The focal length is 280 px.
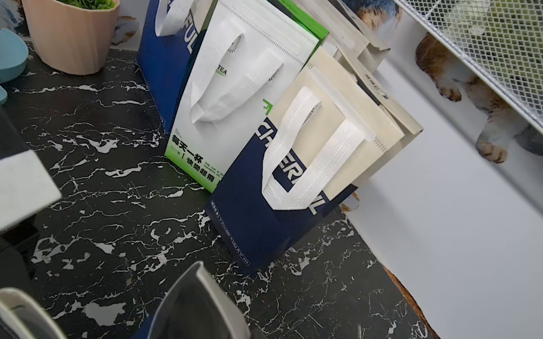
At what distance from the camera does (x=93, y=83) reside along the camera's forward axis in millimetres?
481

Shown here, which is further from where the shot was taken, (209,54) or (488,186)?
(488,186)

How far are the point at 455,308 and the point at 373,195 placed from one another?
23.4 centimetres

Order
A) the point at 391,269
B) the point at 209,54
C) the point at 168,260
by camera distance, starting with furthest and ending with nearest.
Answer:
the point at 391,269
the point at 168,260
the point at 209,54

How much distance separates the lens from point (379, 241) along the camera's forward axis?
60.8cm

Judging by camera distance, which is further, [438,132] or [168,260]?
[438,132]

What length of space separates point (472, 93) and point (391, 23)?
0.18 meters

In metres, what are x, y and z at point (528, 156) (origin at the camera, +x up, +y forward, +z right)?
(0.017, 0.446, 0.373)

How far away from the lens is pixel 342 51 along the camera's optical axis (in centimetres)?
30.7

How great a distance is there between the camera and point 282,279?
1.436 ft

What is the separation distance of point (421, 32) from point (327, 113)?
0.34m

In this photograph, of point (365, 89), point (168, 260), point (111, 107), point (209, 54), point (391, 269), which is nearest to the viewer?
point (365, 89)

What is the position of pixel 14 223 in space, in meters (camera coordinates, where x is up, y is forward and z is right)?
(-0.018, 0.093, -0.091)

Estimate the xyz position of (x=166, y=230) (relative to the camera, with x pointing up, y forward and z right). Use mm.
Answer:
(-81, 387, -150)

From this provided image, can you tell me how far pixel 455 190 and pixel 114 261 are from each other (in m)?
0.54

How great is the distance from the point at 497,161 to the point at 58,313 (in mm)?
622

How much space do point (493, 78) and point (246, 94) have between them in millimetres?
292

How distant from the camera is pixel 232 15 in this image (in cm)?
32.7

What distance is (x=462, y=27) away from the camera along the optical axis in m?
0.37

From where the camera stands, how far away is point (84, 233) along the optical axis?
0.33 metres

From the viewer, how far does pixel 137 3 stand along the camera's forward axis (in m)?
0.60

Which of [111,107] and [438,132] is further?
[438,132]

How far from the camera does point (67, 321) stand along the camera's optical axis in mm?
273
